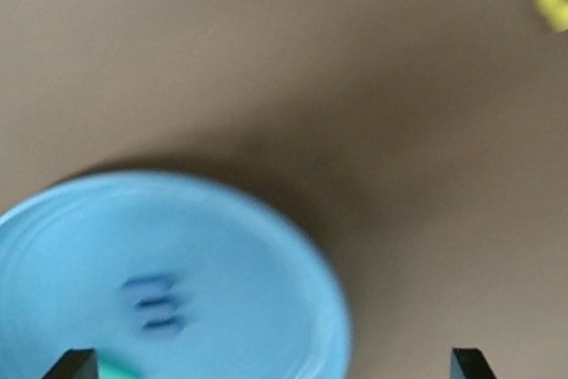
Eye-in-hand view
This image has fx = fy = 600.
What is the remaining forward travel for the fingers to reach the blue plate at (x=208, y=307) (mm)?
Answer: 141 mm or so.
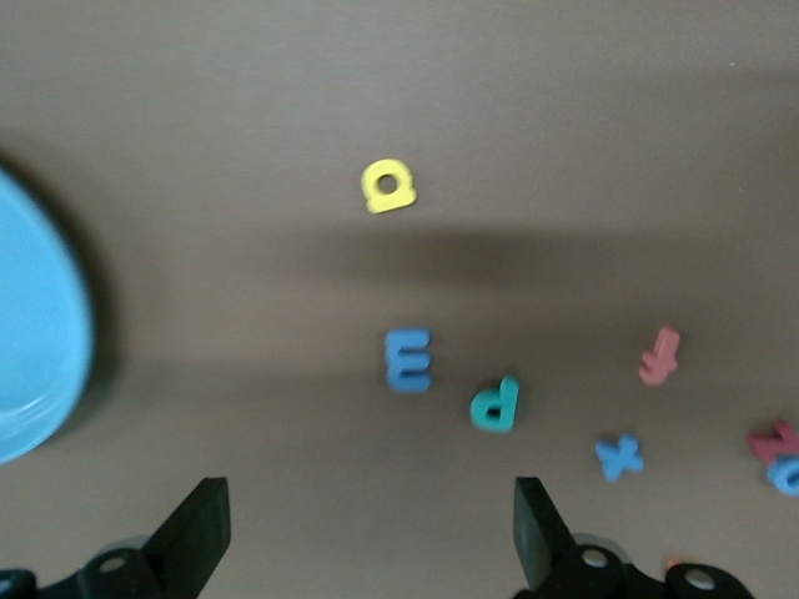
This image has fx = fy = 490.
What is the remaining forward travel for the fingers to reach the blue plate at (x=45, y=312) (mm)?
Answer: 102 mm or so.
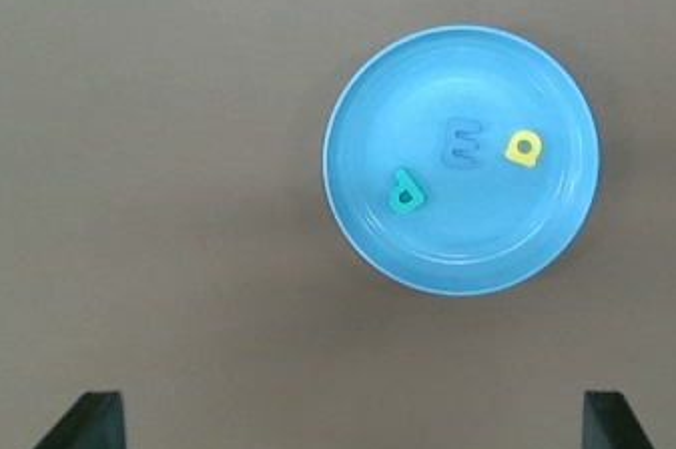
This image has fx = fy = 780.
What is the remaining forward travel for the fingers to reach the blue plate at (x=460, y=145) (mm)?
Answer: 407 mm or so.
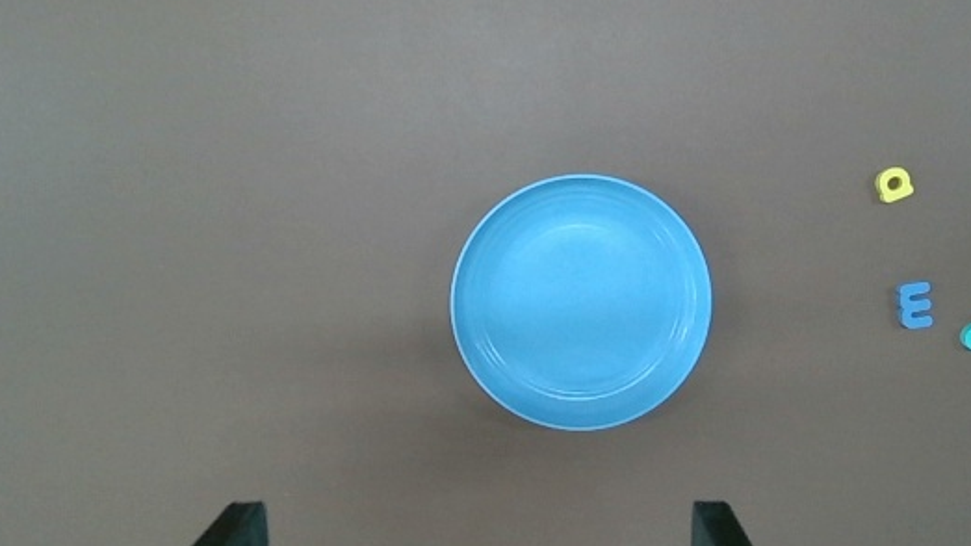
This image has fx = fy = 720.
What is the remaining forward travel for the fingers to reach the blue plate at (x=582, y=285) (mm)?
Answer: 396 mm or so.
